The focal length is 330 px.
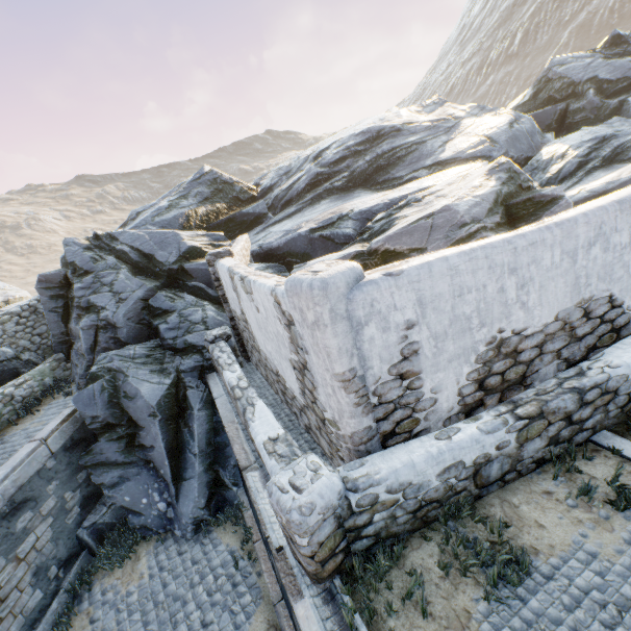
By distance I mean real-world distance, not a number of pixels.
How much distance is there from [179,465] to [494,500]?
26.2 feet

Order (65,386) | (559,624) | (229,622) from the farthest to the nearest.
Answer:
(65,386), (229,622), (559,624)

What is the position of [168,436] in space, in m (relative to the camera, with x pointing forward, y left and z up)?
(9.09, 4.01, -3.29)

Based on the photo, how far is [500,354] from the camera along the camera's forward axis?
4.31 m

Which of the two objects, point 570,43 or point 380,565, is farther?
point 570,43

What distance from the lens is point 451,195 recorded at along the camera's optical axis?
27.5 feet

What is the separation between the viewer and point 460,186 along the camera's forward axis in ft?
28.1

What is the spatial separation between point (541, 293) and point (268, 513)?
4.73 meters

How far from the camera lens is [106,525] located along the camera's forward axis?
30.5 feet

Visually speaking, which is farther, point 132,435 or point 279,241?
point 279,241

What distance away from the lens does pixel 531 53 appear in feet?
230

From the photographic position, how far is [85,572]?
8.48 m

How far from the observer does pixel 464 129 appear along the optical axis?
1598 centimetres

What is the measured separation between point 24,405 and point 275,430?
10.2 m

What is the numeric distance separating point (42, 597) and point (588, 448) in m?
11.2

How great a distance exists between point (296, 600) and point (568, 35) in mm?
96888

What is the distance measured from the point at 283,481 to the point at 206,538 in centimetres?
659

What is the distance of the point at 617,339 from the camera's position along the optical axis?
4867mm

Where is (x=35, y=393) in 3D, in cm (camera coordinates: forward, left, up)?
(1124, 938, -259)

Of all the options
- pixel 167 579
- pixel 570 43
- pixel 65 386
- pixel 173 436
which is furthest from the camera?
pixel 570 43

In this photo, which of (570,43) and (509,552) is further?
(570,43)

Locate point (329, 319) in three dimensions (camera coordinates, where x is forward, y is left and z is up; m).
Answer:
(3.42, -0.14, -0.04)

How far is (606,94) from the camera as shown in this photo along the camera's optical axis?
16.1 m
